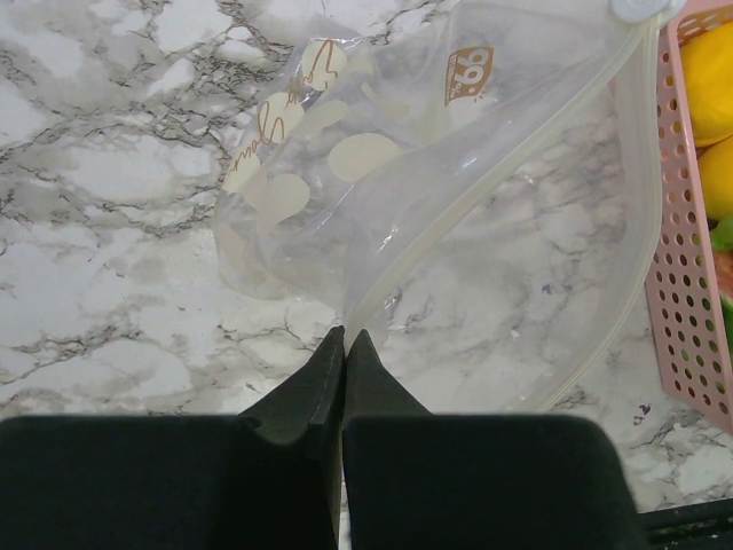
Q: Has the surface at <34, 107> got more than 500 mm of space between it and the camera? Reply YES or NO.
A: NO
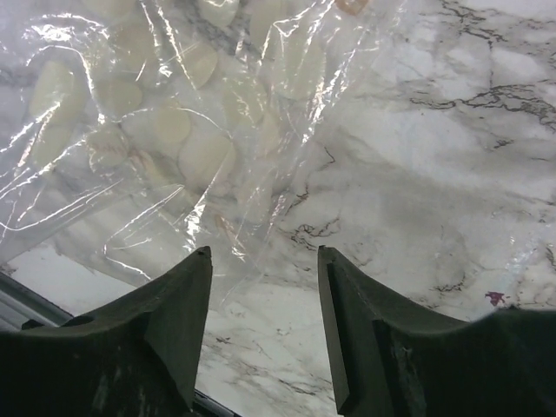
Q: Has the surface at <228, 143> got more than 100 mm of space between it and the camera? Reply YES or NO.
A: YES
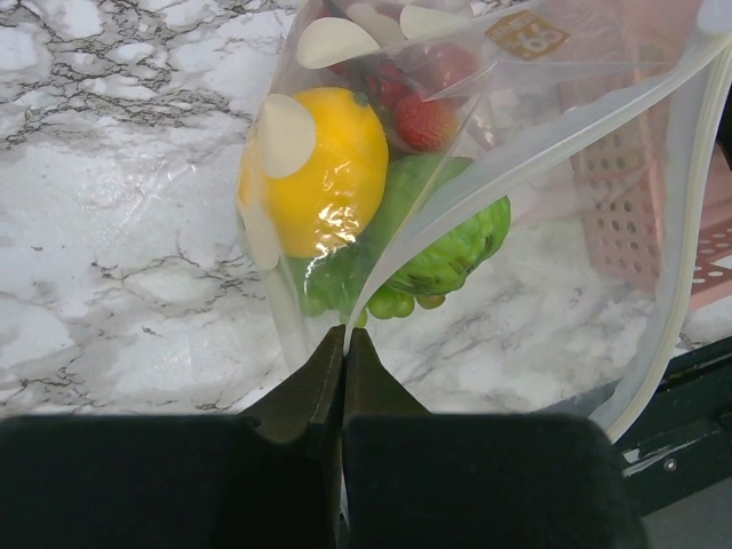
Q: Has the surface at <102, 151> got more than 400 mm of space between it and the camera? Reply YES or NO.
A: NO
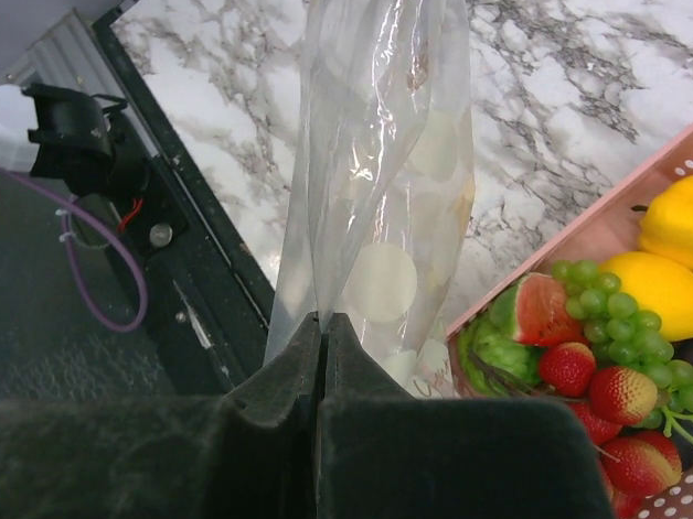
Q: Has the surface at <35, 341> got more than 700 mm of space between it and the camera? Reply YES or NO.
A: NO
